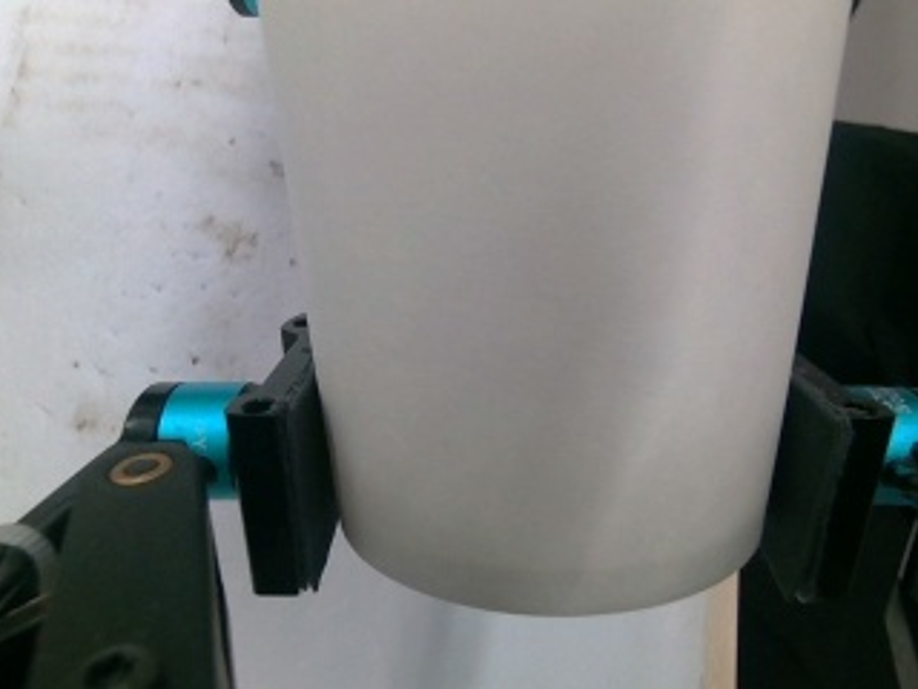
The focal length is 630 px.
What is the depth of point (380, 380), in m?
0.07
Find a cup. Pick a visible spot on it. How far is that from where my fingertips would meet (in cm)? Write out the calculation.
Where the fingertips would meet: at (526, 385), depth ≈ 11.4 cm
Cup: at (552, 288), depth ≈ 6.1 cm
Forward = object depth - fingertip depth = 6.1 - 11.4 = -5.3 cm
Right of the fingertips ≈ -0.2 cm
Down from the fingertips ≈ -1.3 cm
Straight-line distance = √(forward² + right² + down²) = √((-5.3)² + (-0.2)² + (-1.3)²) = 5.5 cm
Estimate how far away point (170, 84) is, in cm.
22.7
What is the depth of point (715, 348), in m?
0.07
